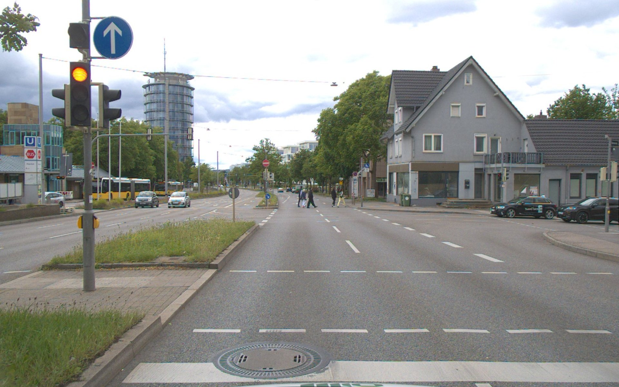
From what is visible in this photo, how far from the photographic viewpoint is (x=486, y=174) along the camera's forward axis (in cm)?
4424

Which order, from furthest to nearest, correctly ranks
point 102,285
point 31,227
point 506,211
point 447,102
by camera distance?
point 447,102 → point 506,211 → point 31,227 → point 102,285

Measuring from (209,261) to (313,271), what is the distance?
1988 millimetres

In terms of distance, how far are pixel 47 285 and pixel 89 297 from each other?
1.37 meters

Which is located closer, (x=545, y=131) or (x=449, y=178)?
(x=545, y=131)

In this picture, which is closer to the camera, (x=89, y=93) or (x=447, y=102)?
(x=89, y=93)

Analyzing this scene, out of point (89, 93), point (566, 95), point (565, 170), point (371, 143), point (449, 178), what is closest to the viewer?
point (89, 93)

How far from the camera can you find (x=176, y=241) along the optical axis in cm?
1183

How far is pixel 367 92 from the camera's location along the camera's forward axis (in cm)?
6063

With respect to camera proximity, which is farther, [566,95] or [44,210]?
[566,95]

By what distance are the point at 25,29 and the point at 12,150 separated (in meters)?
68.4

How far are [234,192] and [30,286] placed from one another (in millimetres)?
11695

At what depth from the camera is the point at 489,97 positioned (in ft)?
144

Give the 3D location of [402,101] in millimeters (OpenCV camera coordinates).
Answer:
(7903, -7655, 46861)

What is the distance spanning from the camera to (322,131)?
63.1 meters

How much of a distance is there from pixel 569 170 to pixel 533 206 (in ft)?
28.0

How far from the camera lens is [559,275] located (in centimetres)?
985

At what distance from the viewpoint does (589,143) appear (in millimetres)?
41672

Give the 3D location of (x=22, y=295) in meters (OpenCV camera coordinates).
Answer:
(-4.19, 1.43, 7.46)

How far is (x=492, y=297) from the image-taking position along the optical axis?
301 inches

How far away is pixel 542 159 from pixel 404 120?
12.5 meters

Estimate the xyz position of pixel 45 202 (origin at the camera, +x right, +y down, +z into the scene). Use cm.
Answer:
(-1965, 82, 3806)

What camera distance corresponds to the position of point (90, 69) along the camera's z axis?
7.35 metres
